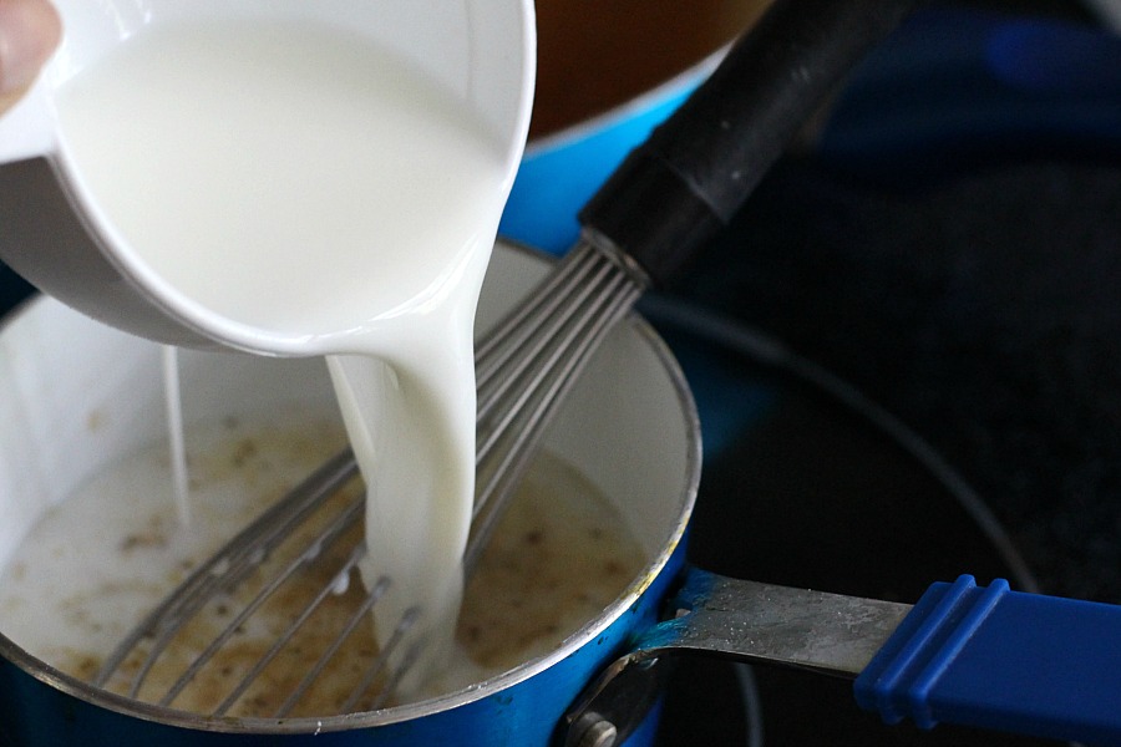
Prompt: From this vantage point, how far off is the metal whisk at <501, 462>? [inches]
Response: 16.5 in

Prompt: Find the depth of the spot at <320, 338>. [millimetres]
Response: 330 mm

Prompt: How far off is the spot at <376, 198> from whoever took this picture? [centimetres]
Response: 34.6 cm

